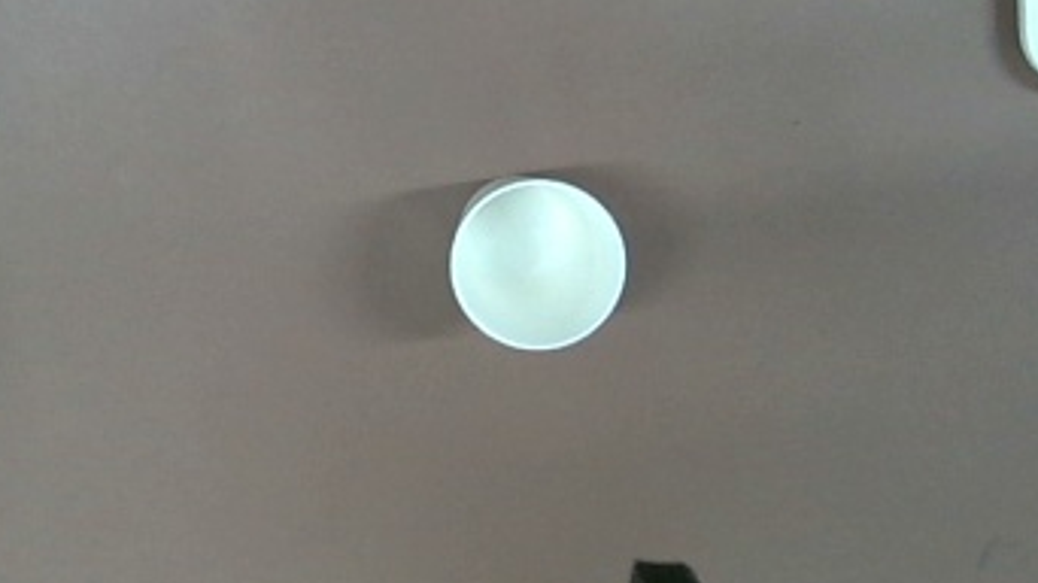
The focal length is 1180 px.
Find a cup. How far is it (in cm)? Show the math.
Pixel: (538, 259)
Opposite edges: (450, 265), (623, 265)
Apparent span = 623 - 450 = 173 px
Physical span ~ 7.9 cm
Distance = focal length * physical span / apparent span = 1180 * 7.9 / 173 = 53.9 cm
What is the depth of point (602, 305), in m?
0.533
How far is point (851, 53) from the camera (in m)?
0.587
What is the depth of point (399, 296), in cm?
60.9
